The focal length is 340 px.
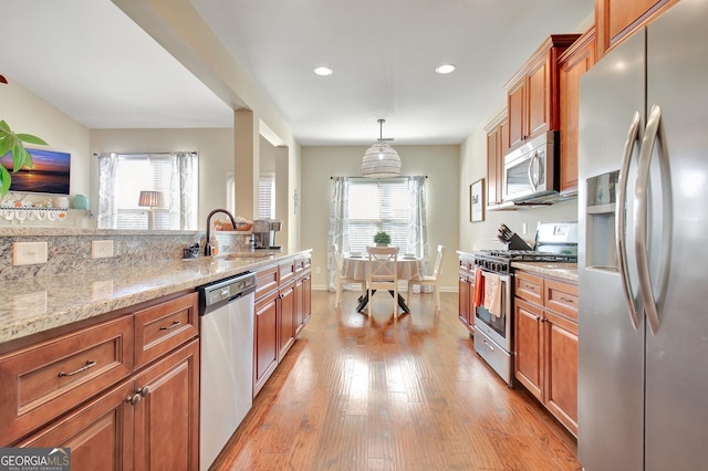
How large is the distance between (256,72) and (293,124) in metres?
1.62

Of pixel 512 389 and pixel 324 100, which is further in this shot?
pixel 324 100

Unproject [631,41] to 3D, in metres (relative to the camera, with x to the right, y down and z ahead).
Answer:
(0.96, -0.67, 1.17)

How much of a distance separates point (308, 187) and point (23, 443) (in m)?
5.75

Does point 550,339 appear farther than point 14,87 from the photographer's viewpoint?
No

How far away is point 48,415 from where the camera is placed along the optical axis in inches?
28.7

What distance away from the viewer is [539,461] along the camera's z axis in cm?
161

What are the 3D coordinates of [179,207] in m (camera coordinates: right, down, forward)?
(-2.85, -0.46, 5.48)

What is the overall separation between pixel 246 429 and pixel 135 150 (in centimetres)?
535

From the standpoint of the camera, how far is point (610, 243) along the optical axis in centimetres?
134

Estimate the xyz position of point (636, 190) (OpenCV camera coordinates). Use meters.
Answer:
(0.87, -0.14, 1.04)

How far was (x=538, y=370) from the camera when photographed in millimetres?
1999

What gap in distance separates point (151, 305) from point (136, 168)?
5.47 m

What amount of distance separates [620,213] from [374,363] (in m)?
2.16

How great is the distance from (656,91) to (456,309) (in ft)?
13.3

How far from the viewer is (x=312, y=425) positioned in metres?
1.89

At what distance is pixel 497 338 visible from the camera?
8.41ft

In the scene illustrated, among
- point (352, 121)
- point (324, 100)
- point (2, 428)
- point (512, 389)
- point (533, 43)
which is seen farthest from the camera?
point (352, 121)

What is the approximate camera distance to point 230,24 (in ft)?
8.54

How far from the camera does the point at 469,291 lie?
3340mm

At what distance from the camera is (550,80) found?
2.35m

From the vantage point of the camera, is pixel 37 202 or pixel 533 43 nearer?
pixel 533 43

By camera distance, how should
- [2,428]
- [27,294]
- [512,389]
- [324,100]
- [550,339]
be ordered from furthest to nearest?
[324,100] > [512,389] > [550,339] > [27,294] > [2,428]
